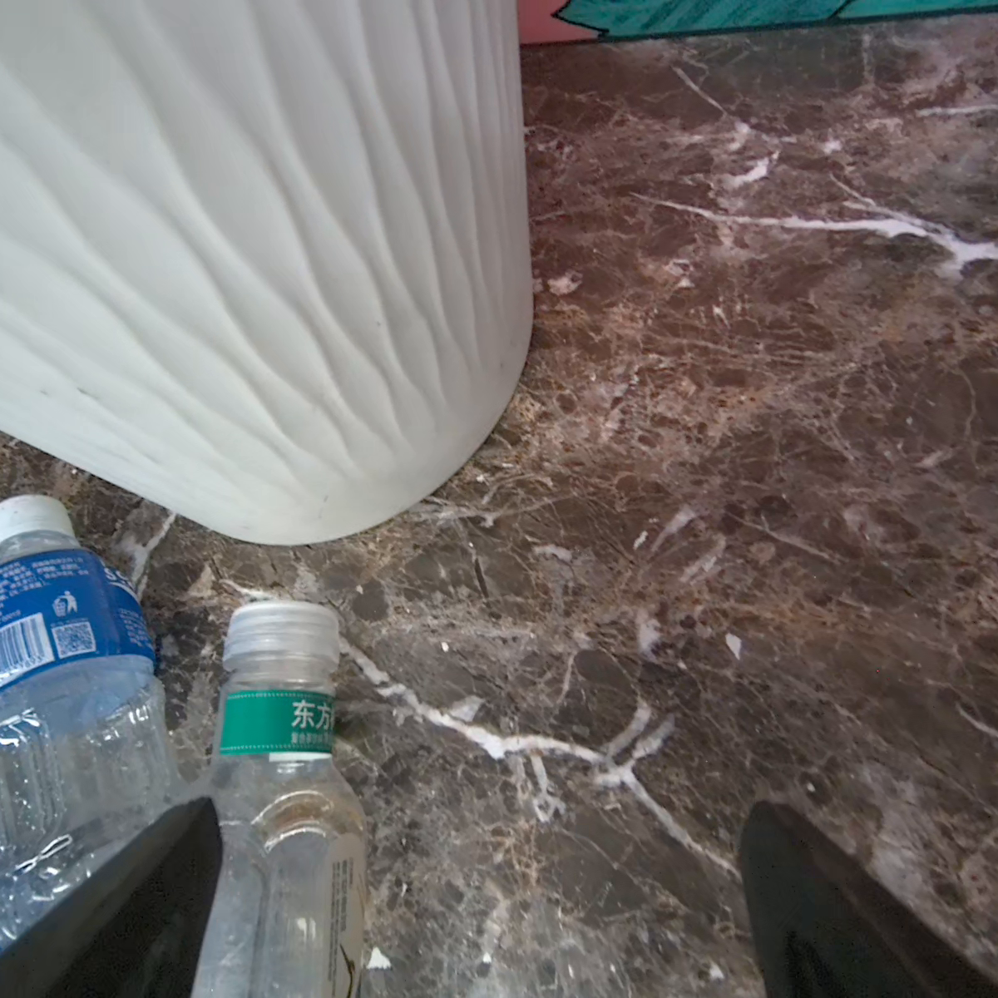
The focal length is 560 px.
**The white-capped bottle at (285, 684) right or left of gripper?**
left

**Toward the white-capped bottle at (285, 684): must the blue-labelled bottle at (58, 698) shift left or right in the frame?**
right

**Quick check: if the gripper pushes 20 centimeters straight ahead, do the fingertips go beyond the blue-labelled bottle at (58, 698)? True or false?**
true

